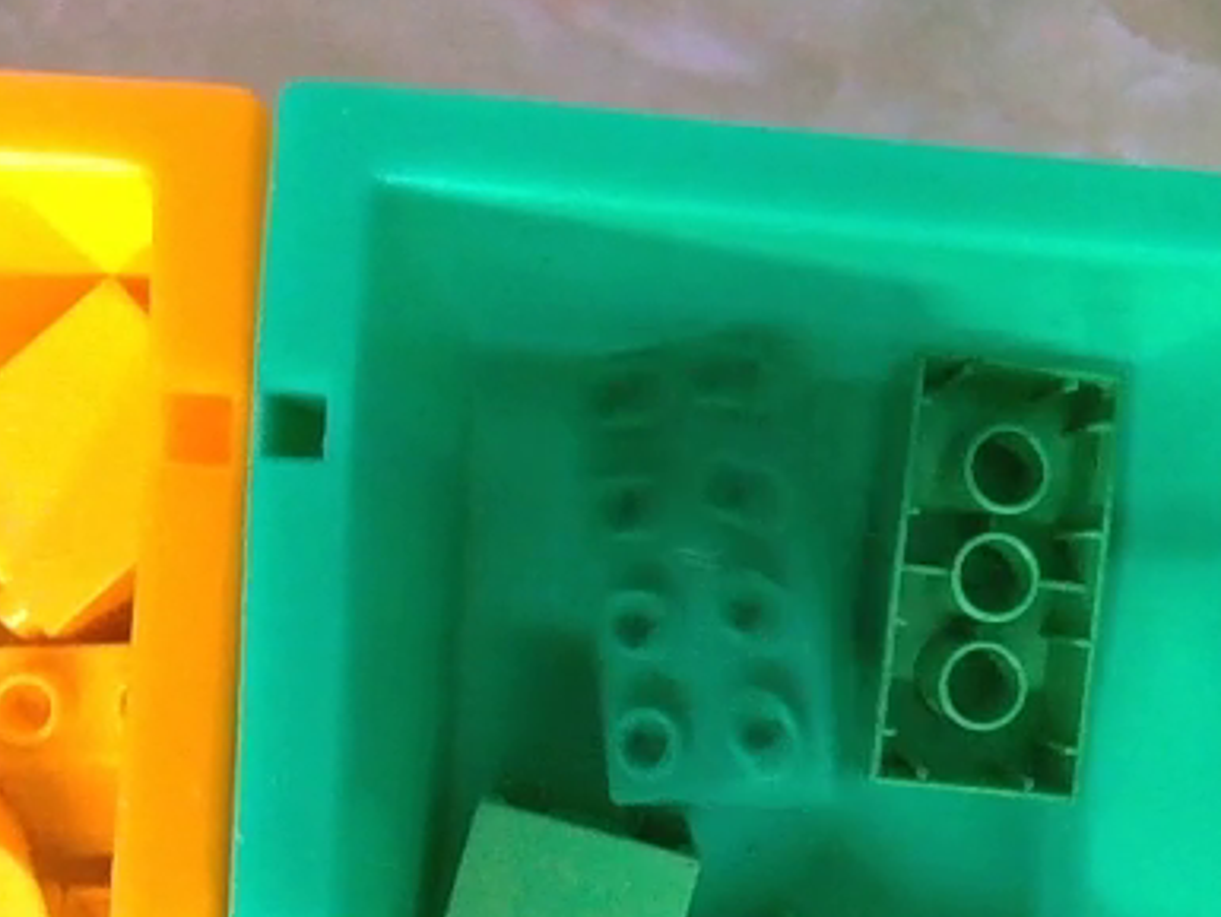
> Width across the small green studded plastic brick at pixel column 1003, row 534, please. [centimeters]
Best guess: 3.0 centimeters.
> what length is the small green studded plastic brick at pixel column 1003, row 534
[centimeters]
I'd guess 6.3 centimeters.
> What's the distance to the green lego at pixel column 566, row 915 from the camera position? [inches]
Around 6.6 inches.
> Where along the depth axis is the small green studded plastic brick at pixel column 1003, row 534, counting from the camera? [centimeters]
Roughly 18.2 centimeters from the viewpoint.
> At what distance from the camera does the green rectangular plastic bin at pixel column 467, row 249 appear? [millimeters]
The green rectangular plastic bin at pixel column 467, row 249 sits about 142 millimeters away.
